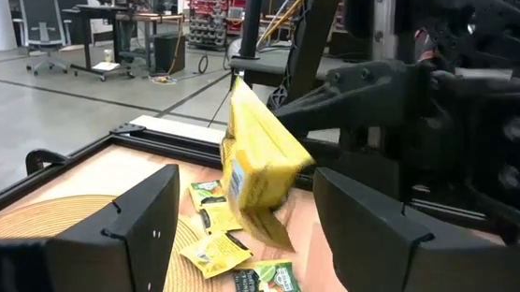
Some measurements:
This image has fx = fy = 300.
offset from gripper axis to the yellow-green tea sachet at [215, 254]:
left: 0.021 metres, down: 0.232 metres
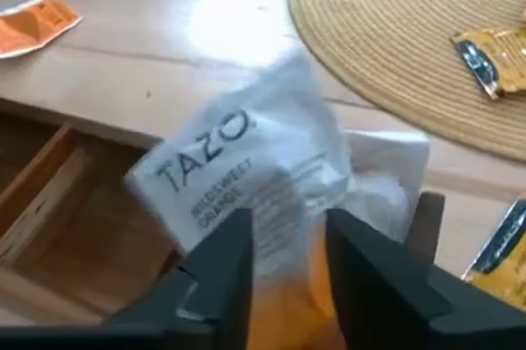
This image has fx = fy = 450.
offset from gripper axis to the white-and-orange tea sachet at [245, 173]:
left: 0.013 metres, up: 0.011 metres
